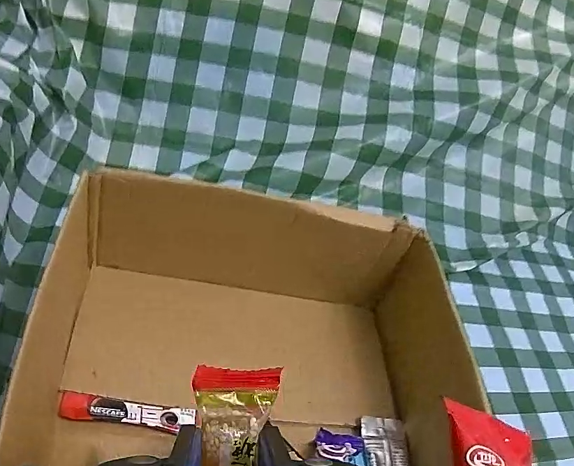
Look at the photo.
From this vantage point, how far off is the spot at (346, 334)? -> Approx. 46.4 cm.
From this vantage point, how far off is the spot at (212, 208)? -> Approx. 41.4 cm.
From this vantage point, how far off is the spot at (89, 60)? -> Approx. 57.7 cm.
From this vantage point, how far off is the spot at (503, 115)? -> Approx. 67.5 cm.
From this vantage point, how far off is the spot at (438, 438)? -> Approx. 34.7 cm.
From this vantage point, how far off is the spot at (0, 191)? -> Approx. 41.3 cm.
